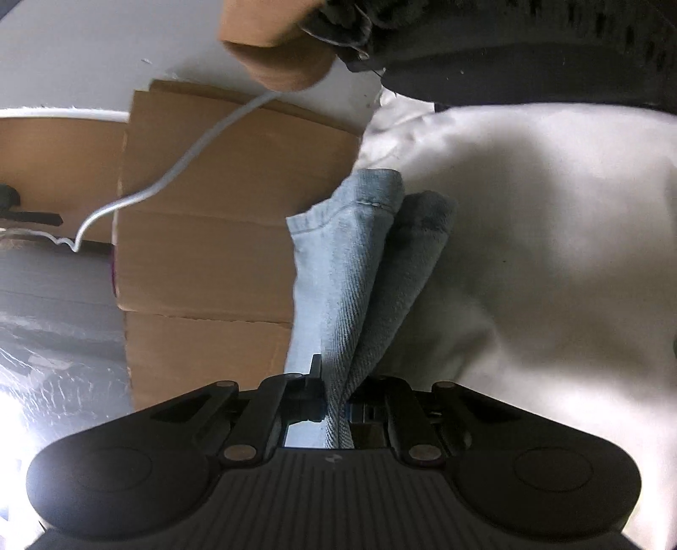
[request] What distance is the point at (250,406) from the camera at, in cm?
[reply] approx. 7.7 cm
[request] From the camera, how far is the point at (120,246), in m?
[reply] approx. 0.253 m
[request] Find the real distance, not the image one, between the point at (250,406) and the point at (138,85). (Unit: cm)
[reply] approx. 29.0 cm
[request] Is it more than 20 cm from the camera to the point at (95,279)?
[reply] yes
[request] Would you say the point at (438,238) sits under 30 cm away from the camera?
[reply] yes
